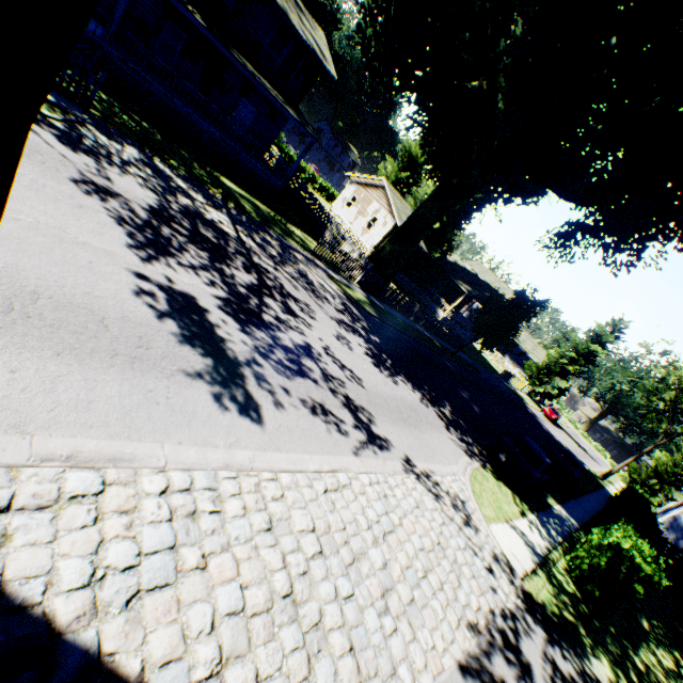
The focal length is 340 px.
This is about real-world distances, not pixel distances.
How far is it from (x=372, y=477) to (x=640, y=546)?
475 inches

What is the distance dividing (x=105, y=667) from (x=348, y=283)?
17969mm

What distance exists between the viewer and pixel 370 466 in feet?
25.0

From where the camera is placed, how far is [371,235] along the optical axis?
34.3 m

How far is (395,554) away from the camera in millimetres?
6082

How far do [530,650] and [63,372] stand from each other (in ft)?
32.1

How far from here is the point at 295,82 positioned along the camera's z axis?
74.1 feet

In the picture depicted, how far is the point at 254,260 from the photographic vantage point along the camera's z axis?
466 inches

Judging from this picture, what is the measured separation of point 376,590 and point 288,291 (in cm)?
908

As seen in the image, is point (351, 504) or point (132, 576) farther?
point (351, 504)

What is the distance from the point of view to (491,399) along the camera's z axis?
25891mm

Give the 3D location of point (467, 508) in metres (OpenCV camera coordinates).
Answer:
(3.52, 4.65, 9.51)

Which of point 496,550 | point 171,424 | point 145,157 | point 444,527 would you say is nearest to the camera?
point 171,424

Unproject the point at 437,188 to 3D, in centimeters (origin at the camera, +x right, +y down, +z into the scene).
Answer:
(586, -939, 2094)

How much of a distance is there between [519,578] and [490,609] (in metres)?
2.20

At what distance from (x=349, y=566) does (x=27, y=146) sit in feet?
34.0

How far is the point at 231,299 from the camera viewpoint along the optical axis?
8.72 meters

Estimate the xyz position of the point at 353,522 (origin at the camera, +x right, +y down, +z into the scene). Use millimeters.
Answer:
(212, 3128, 5906)

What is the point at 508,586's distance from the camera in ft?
26.6

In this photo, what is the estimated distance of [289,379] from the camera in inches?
312

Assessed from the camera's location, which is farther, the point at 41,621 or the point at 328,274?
the point at 328,274

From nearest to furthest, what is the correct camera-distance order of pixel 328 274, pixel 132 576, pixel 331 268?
pixel 132 576
pixel 328 274
pixel 331 268

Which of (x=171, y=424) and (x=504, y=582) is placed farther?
(x=504, y=582)
